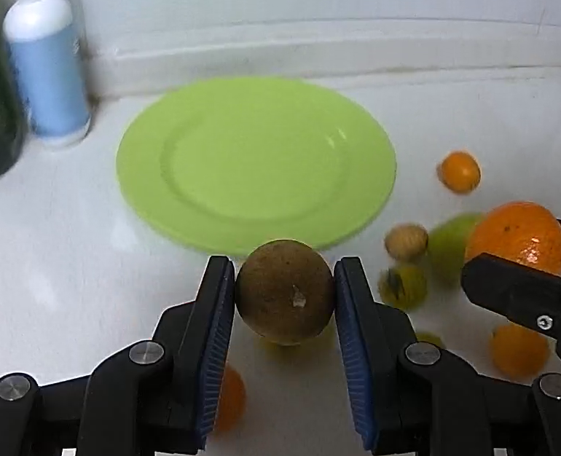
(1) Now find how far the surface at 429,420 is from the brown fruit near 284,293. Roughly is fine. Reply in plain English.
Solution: A string stretched from the brown fruit near 284,293 to the surface at 429,420 would measure 51 mm.
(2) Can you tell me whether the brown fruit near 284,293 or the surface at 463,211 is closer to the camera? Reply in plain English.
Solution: In the comparison between the brown fruit near 284,293 and the surface at 463,211, the closer to the camera is the brown fruit near 284,293.
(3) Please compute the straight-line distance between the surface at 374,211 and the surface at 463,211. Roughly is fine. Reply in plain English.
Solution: The vector from the surface at 374,211 to the surface at 463,211 has a length of 86 mm.
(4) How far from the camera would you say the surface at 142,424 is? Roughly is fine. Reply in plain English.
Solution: The photo places the surface at 142,424 at a depth of 68 mm.
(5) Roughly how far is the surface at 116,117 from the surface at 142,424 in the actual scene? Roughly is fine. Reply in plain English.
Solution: Taking depth into account, the surface at 116,117 and the surface at 142,424 are 383 mm apart.
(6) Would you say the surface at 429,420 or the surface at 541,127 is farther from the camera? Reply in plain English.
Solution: Of the surface at 429,420 and the surface at 541,127, the more distant from the viewpoint is the surface at 541,127.
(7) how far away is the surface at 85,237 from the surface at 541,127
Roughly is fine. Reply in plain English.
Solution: Going straight from the surface at 541,127 to the surface at 85,237 covers 465 mm.
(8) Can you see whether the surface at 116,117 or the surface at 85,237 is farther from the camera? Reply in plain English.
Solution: Of the surface at 116,117 and the surface at 85,237, the camera is farther from the surface at 116,117.
